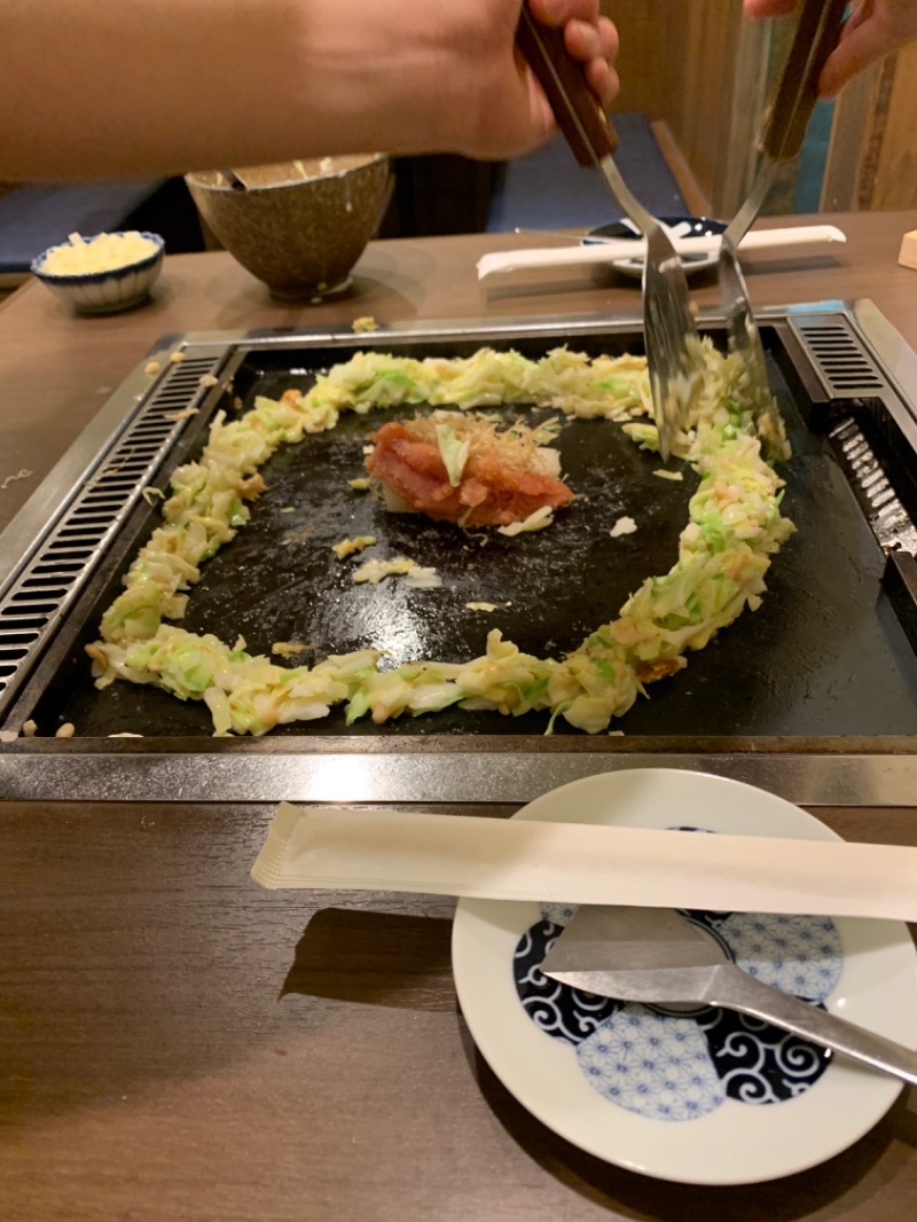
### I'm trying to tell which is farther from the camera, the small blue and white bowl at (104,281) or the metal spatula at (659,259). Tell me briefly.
The small blue and white bowl is deeper.

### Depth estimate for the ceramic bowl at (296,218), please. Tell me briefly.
Close to 740 mm.

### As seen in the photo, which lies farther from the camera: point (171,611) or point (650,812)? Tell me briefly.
Point (171,611).

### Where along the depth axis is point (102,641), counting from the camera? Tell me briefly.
The depth is 547 mm.

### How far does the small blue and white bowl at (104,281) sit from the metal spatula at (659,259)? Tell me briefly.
Around 368 mm.

